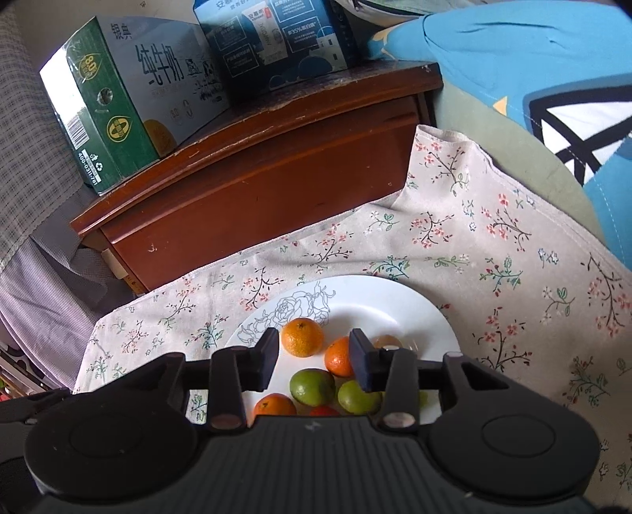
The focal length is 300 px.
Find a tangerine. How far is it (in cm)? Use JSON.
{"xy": [339, 356], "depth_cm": 19.7}
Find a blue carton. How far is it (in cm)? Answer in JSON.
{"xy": [273, 44], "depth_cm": 38.2}
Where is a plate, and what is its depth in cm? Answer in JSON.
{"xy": [375, 305], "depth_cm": 24.6}
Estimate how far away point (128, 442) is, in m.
0.043
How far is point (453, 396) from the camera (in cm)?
6.5
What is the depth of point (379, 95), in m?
0.251
